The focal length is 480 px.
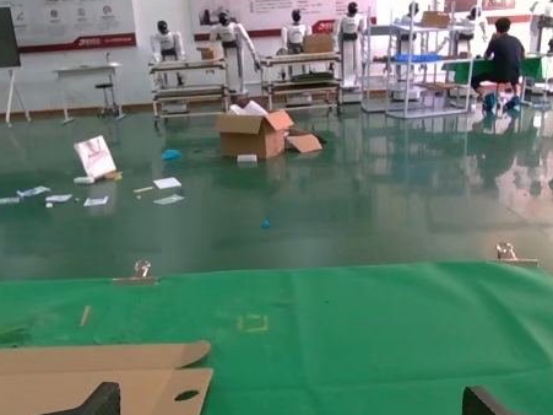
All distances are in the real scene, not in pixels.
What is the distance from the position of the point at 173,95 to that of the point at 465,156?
12.121ft

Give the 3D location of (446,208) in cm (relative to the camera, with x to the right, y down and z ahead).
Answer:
(115.4, 0.2, 329.2)

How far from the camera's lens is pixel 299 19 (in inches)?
255.40

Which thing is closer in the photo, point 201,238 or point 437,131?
point 201,238

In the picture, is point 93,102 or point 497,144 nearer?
point 497,144

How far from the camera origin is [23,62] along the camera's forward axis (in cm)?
623.9

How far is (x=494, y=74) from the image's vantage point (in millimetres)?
5638

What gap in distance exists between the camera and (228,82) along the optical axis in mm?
6592

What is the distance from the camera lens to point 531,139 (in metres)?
5.143

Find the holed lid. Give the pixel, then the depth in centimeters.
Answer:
[27, 397], 48.2 centimeters

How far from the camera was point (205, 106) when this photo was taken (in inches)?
254.92

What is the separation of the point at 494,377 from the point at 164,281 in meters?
0.474

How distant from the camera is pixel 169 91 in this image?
621.5 centimetres

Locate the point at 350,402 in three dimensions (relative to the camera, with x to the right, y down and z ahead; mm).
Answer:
(74, 196, 493)

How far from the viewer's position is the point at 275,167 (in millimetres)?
4310

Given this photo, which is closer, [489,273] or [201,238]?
[489,273]

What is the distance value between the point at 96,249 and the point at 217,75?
4252 mm

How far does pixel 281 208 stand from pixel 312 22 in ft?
13.330
